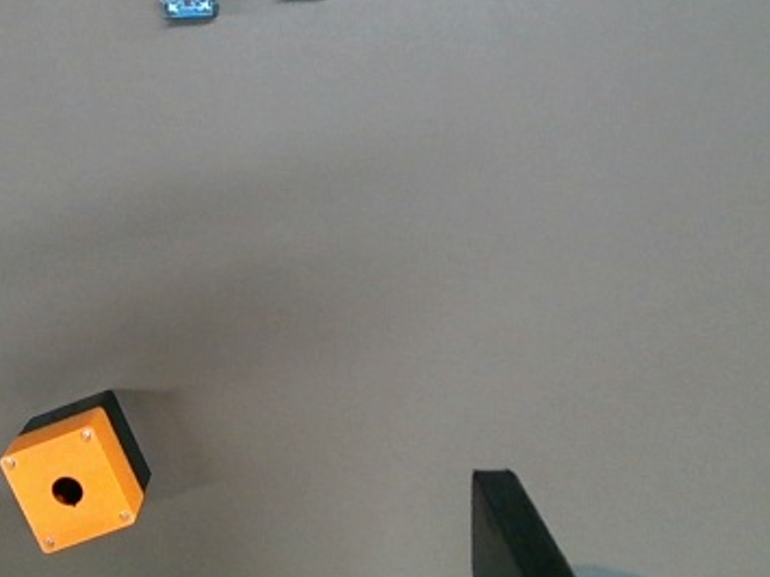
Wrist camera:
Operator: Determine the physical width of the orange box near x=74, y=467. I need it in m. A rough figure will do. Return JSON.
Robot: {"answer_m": 0.09}
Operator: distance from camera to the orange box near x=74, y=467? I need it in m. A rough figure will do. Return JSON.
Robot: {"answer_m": 0.57}
